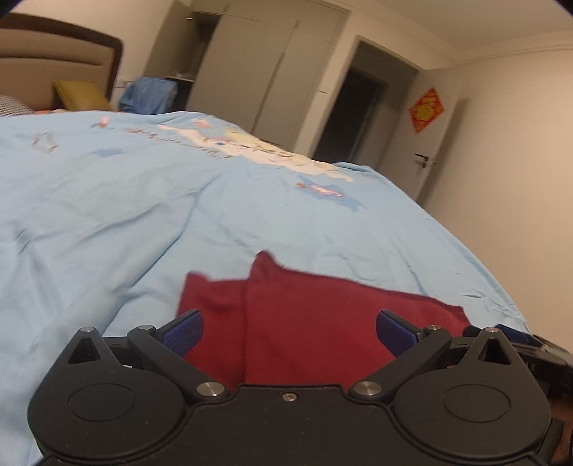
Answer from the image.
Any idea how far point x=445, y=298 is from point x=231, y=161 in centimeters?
Around 72.1 cm, point to point.

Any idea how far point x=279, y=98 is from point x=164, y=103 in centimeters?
Around 119.0 cm, point to point.

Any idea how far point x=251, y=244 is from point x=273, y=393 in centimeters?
Around 33.1 cm, point to point.

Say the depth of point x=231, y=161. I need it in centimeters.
That's 82.0 cm.

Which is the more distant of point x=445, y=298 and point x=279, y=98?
The more distant is point x=279, y=98.

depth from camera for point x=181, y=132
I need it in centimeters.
Roughly 103.0 cm.

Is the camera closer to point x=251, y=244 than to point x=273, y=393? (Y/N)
N.

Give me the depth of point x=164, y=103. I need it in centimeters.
Somewhere near 206.0 cm.

